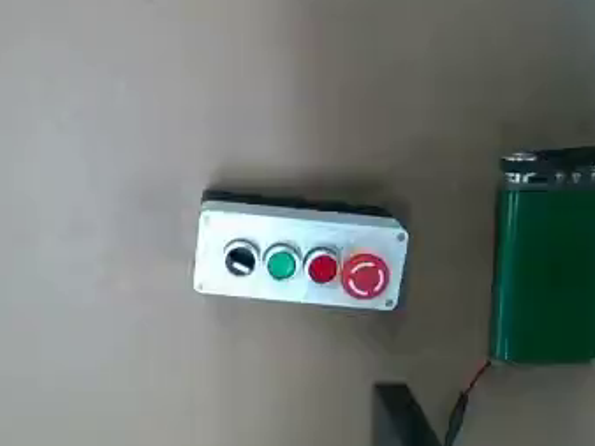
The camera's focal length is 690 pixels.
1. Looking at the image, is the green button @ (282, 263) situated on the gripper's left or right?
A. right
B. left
A. right
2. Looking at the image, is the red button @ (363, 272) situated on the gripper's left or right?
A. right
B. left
A. right
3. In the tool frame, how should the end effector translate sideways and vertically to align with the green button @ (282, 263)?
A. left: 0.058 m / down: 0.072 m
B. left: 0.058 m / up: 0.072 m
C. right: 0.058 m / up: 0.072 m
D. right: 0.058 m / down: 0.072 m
D. right: 0.058 m / down: 0.072 m
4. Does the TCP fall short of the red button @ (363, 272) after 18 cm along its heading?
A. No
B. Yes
B. Yes
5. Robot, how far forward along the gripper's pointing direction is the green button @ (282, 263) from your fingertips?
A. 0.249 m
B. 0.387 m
B. 0.387 m
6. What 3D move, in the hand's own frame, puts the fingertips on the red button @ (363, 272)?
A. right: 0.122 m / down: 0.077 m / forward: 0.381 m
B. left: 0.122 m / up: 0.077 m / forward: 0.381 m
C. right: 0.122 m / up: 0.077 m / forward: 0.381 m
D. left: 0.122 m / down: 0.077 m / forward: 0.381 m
A. right: 0.122 m / down: 0.077 m / forward: 0.381 m
